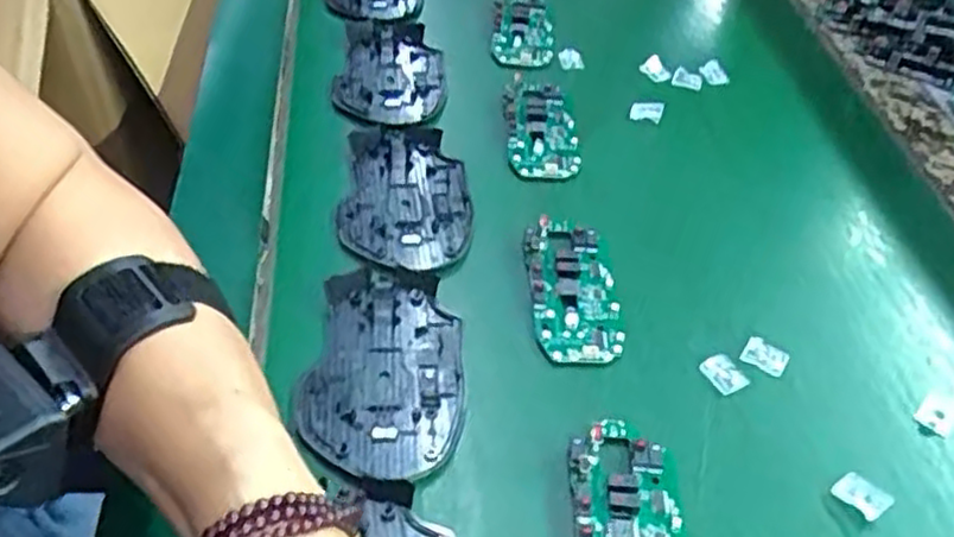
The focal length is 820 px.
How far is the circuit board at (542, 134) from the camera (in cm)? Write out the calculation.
Endpoints: (542, 83), (542, 180)
Actual size ≈ 6.1 cm
Size in pixels = 180 - 83 = 97 px
Distance from the camera = focal length · actual size / size in pixels = 820 · 6.1 / 97 = 51.6 cm
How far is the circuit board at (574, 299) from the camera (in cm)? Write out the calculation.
Endpoints: (563, 221), (584, 365)
Actual size ≈ 7.6 cm
Size in pixels = √((584 - 563)² + (365 - 221)²) = 146 px
Distance from the camera = focal length · actual size / size in pixels = 820 · 7.6 / 146 = 42.7 cm
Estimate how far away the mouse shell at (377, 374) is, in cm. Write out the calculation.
Endpoints: (377, 268), (377, 480)
Actual size ≈ 9.9 cm
Size in pixels = 480 - 268 = 212 px
Distance from the camera = focal length · actual size / size in pixels = 820 · 9.9 / 212 = 38.3 cm
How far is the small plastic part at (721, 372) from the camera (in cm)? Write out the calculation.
Endpoints: (708, 357), (738, 391)
Actual size ≈ 2.3 cm
Size in pixels = √((738 - 708)² + (391 - 357)²) = 45 px
Distance from the camera = focal length · actual size / size in pixels = 820 · 2.3 / 45 = 41.9 cm
